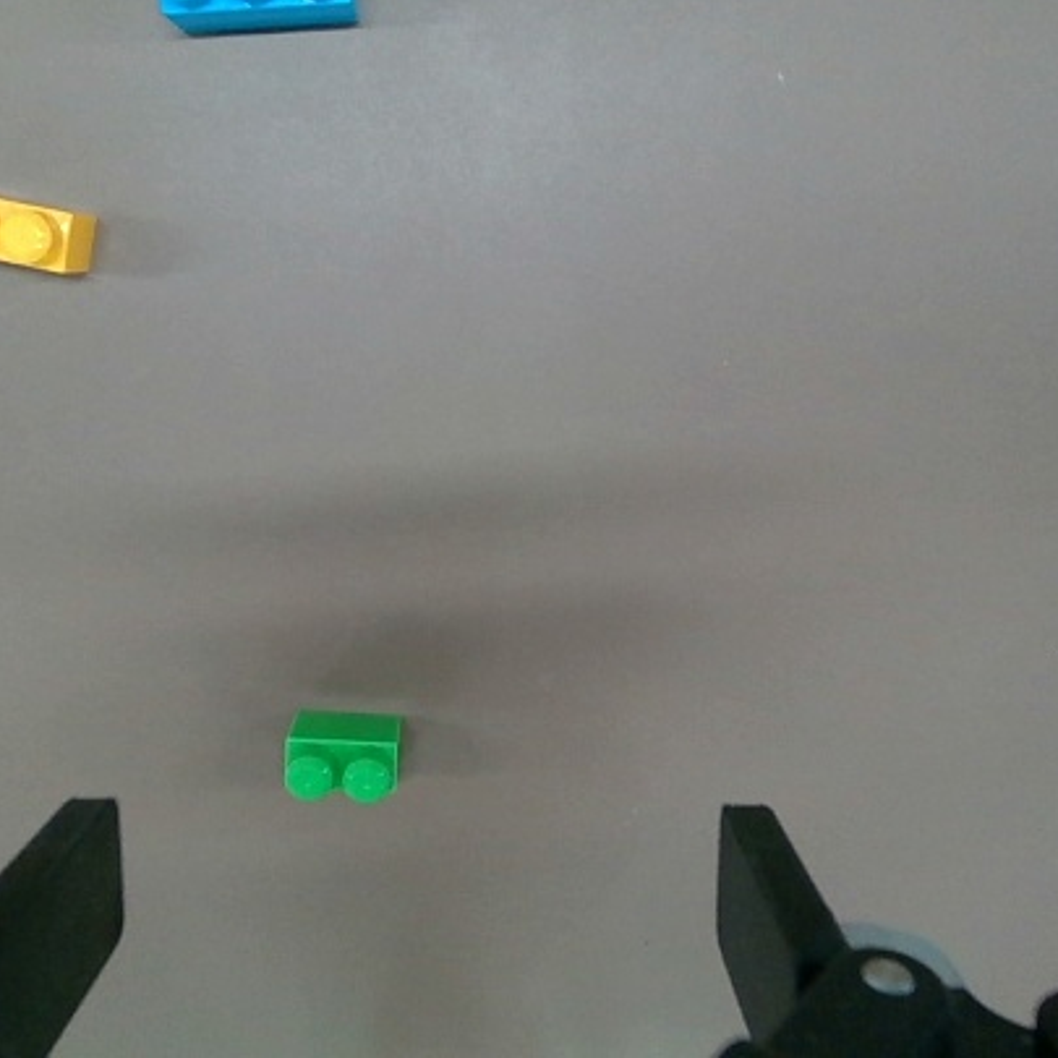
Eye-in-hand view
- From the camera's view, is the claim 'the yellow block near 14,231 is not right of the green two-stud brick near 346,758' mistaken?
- No
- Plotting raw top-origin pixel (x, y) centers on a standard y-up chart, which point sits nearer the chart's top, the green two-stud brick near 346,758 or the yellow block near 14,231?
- The green two-stud brick
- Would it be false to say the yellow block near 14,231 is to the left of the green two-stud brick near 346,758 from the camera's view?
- No
